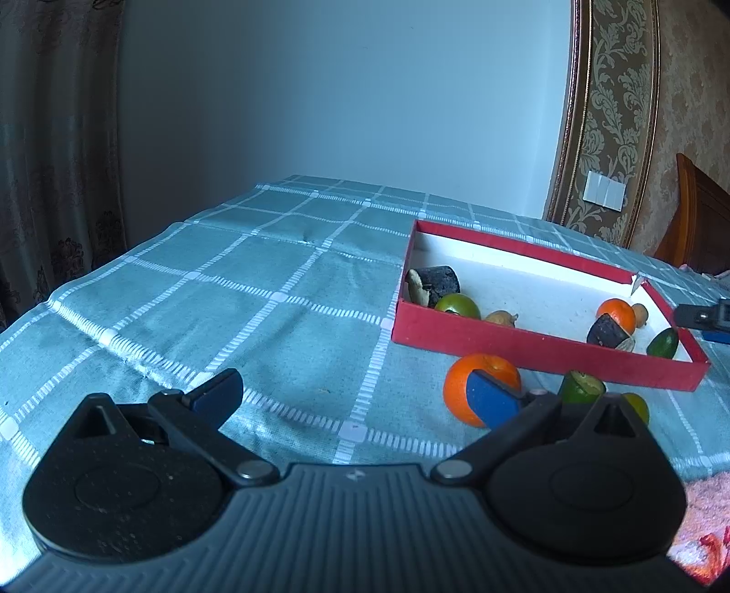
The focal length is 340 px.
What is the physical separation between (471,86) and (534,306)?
71.3 centimetres

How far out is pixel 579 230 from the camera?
842 mm

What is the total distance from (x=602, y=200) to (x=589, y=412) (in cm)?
102.6

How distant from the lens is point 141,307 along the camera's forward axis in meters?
0.231

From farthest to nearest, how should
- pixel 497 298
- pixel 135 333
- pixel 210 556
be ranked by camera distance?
pixel 497 298, pixel 135 333, pixel 210 556

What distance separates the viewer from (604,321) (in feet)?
0.744

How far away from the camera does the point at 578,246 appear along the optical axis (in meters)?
0.522

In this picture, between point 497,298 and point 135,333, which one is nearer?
point 135,333

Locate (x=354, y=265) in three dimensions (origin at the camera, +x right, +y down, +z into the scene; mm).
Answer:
(0, -24, 334)

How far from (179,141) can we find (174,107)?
0.326 feet

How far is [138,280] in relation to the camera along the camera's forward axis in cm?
26.7

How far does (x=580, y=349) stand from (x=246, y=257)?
0.996ft

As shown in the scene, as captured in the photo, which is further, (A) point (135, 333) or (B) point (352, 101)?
(B) point (352, 101)

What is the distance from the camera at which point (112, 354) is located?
0.597ft

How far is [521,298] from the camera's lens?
1.005 feet

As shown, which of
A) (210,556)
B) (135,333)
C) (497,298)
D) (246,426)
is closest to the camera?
(210,556)

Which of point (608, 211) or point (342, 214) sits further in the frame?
point (608, 211)

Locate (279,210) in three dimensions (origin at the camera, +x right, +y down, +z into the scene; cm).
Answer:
(-10.8, -11.3, 47.0)

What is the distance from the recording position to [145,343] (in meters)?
0.195

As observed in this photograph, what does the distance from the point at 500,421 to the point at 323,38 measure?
2.941 ft

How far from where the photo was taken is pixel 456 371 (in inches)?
6.88

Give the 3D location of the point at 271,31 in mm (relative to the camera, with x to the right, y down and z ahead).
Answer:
(-212, -657, 662)

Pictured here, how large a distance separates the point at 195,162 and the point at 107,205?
1.024 ft
